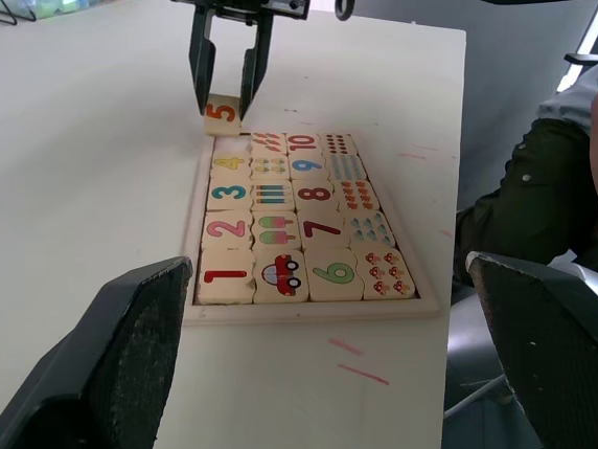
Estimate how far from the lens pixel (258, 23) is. About 0.313 metres.
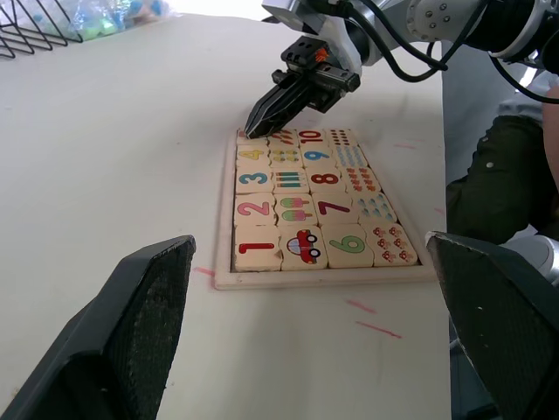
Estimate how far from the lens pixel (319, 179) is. About 0.270 metres.
